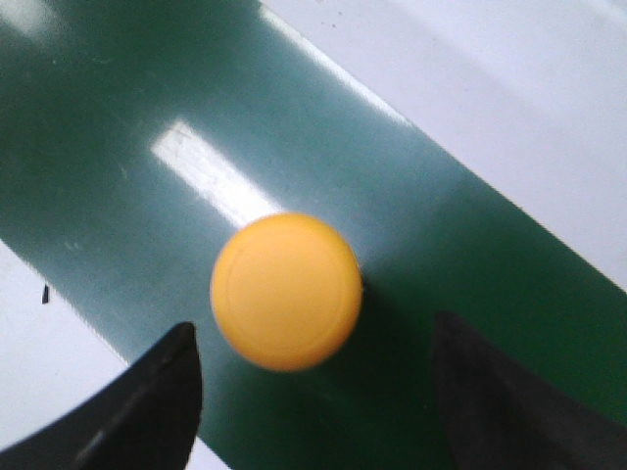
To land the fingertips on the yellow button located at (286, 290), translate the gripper 9 millimeters left, 13 millimeters up and 9 millimeters forward.
